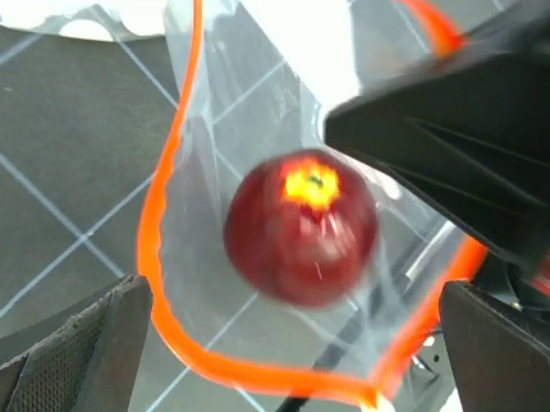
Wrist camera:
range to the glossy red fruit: 20.2 centimeters.
